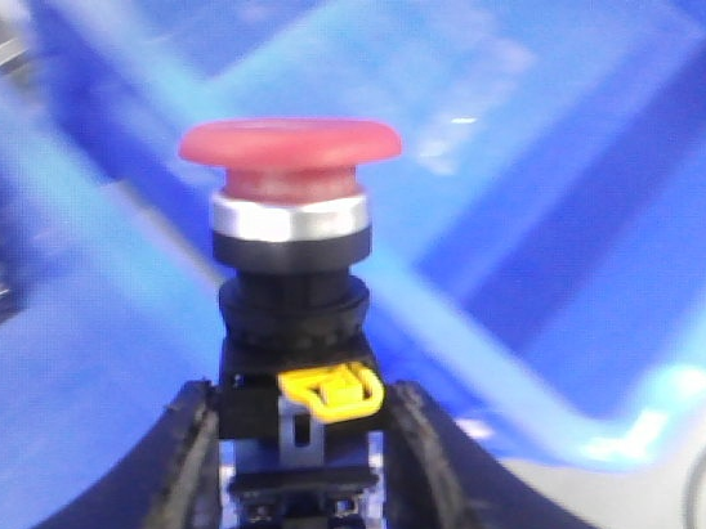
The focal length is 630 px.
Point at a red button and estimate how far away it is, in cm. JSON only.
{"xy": [280, 160], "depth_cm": 10.3}
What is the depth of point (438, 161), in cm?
40.7
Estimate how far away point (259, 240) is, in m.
0.11
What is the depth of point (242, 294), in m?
0.12
